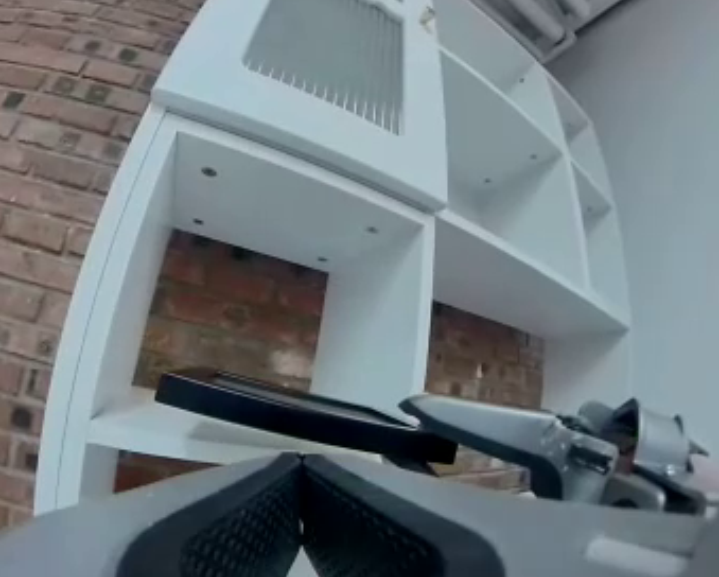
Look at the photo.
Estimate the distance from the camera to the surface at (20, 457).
~277 millimeters

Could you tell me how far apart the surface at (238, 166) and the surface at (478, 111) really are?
~502 millimeters

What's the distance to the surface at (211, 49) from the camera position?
~228 millimeters

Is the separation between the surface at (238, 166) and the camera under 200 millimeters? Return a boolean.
false

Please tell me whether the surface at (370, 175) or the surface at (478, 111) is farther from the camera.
the surface at (478, 111)

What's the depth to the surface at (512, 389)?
~869 millimeters

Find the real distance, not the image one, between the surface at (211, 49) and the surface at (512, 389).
~986 millimeters

